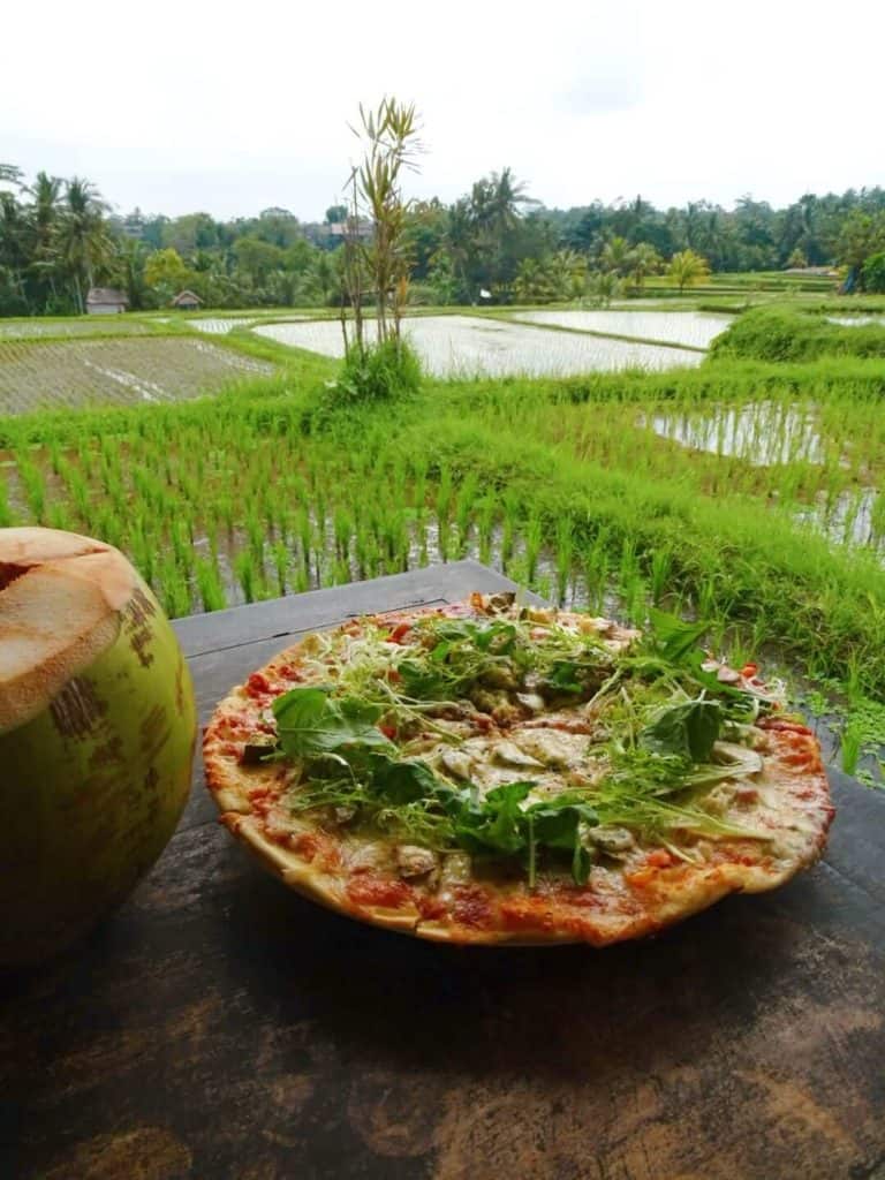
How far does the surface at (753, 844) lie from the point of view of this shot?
18 inches
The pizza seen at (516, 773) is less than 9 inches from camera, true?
no
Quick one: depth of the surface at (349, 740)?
19 inches
